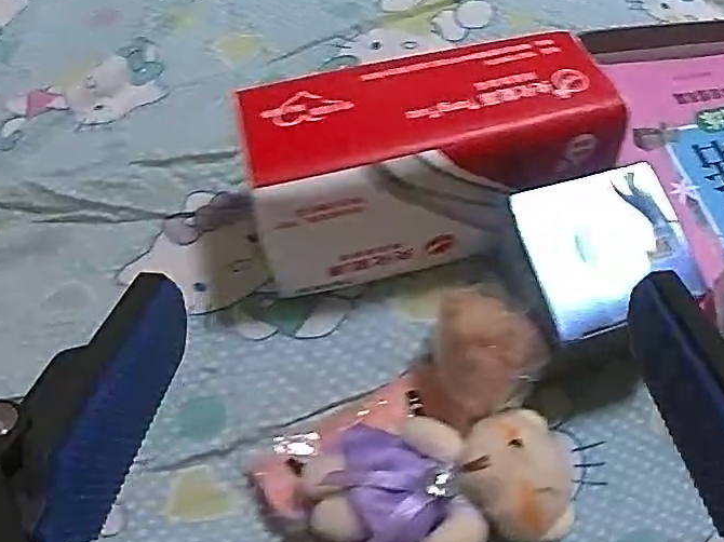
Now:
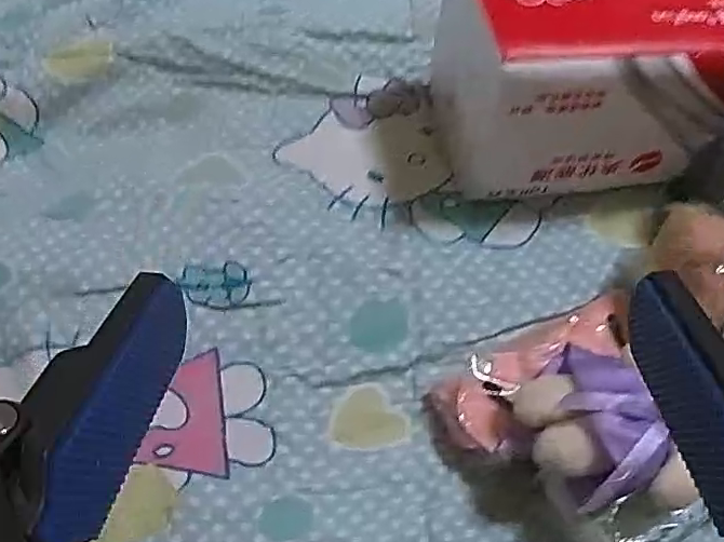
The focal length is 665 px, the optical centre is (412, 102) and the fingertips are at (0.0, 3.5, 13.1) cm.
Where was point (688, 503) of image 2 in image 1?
out of view
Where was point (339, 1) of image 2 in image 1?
[171, 127]
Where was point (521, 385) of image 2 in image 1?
[313, 463]
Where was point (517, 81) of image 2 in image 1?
[272, 202]
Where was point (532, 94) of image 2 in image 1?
[290, 211]
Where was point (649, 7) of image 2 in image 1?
[407, 106]
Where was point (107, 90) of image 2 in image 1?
out of view
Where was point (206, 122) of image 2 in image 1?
[64, 254]
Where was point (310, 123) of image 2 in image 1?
[146, 245]
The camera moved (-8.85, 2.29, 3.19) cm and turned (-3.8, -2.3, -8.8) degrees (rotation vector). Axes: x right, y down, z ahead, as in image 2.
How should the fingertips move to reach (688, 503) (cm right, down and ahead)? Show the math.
Match in image 1: out of view, so can't triangulate
Depth ≈ 17.6 cm
Right of the camera ≈ 9.1 cm
Down from the camera ≈ 13.2 cm
Offset = (right, down, depth) - fingertips = (9.1, 13.2, 17.6) - (0.0, 3.5, 13.1) = (9.1, 9.7, 4.5) cm
Between the fingers? no
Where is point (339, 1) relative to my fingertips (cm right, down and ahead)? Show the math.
Match in image 1: (171, 127)
Lens distortion: too large to triangulate
Depth ≈ 35.2 cm
Right of the camera = (x - centre x) * depth / focal length = (339 - 412) * 35.2 / 665 = -3.9 cm
Down from the camera = (y - centre y) * depth / focal length = (1 - 102) * 35.2 / 665 = -5.3 cm
Offset = (right, down, depth) - fingertips = (-3.9, -5.3, 35.2) - (0.0, 3.5, 13.1) = (-3.9, -8.8, 22.1) cm
Between the fingers? no
